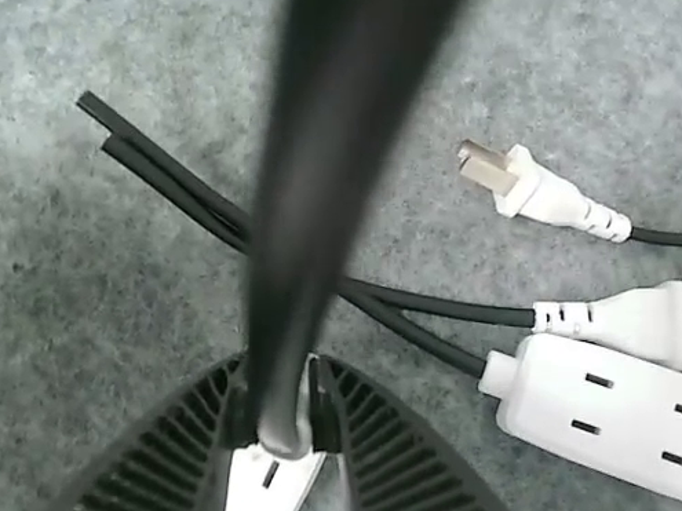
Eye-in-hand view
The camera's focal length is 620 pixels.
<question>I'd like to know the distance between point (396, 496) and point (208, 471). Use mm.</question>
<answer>~28 mm</answer>
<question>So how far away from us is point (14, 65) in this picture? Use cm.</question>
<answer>~19.3 cm</answer>
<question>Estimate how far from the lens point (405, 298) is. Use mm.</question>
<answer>~179 mm</answer>
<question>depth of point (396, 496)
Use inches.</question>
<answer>~3.6 in</answer>
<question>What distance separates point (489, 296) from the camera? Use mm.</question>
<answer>~182 mm</answer>
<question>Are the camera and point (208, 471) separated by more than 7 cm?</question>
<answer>Yes</answer>
